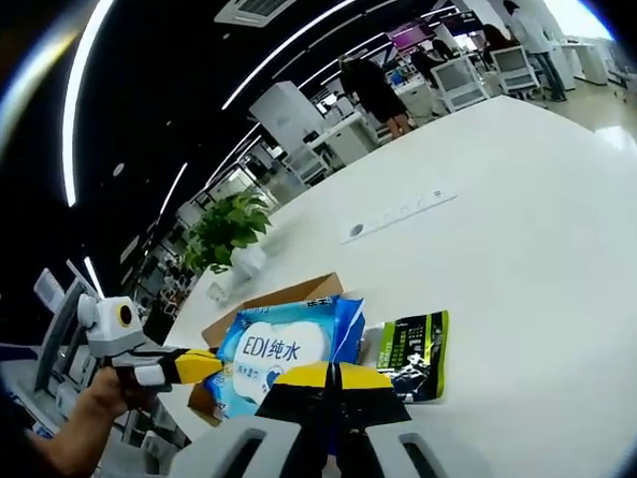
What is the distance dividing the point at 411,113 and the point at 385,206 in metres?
2.59

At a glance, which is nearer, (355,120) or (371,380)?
(371,380)

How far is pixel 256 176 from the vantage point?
5950 mm

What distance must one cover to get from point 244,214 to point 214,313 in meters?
0.46

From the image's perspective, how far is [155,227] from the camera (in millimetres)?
5422

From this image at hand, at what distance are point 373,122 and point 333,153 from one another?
0.84m

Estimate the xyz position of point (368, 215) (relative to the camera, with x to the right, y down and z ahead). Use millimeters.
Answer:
(129, -61, 571)

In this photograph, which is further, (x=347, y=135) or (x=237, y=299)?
(x=347, y=135)

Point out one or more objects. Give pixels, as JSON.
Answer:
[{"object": "white table", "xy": [537, 227]}]

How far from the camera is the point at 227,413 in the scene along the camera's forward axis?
14.4 centimetres

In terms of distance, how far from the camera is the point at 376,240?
0.47 metres

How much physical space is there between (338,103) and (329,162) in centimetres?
264.8

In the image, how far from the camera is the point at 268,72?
3.99 m

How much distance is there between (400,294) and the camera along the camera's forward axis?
0.32m

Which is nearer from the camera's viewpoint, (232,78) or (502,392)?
(502,392)

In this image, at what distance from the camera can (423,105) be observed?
2.28m

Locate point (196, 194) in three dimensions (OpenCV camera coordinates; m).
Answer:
(-3.686, -1.374, 6.055)

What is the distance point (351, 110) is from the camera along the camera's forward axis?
4.76m
